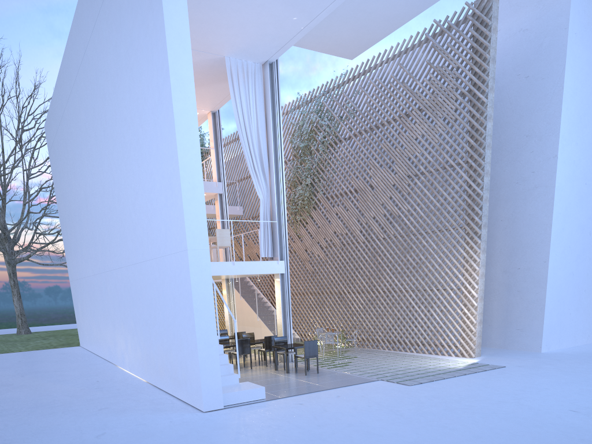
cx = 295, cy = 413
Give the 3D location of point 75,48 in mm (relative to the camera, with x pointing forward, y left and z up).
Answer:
(6030, 2796, 4619)

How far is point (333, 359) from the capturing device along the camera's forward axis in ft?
22.6

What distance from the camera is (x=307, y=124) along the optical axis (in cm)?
809

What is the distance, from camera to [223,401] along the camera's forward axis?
14.5ft

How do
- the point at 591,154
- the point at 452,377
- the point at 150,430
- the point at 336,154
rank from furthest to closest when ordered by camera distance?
the point at 336,154 → the point at 591,154 → the point at 452,377 → the point at 150,430

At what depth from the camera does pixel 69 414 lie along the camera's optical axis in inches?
176

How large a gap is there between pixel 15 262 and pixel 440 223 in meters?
13.5

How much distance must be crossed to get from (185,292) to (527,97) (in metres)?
5.41

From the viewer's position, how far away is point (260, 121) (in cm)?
603

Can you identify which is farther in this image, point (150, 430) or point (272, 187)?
point (272, 187)

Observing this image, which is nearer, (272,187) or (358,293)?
(272,187)

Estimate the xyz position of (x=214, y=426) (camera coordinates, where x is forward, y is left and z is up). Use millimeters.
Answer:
(3828, 654, -105)

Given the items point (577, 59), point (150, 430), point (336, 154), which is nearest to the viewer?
point (150, 430)

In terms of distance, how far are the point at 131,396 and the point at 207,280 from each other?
176 centimetres

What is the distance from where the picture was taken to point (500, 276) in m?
6.96

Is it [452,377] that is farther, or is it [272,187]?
[272,187]

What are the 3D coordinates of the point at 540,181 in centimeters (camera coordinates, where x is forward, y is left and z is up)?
(622, -320, 303)

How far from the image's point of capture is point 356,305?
792 cm

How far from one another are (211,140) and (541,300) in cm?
556

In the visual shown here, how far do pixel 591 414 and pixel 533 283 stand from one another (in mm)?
3557

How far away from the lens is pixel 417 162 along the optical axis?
648 cm

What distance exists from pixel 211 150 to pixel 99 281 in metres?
2.75

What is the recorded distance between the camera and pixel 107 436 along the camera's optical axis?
3.70 meters
